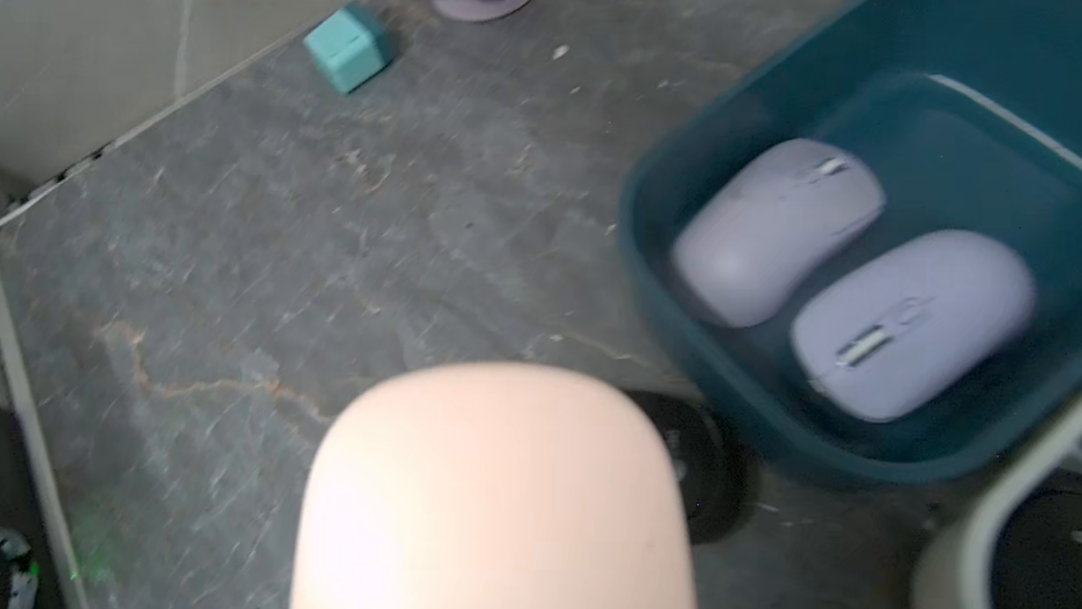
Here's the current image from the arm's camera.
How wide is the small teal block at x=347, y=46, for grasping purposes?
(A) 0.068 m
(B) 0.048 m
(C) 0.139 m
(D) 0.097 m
B
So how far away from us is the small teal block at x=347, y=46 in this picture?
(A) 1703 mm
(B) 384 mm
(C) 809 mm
B
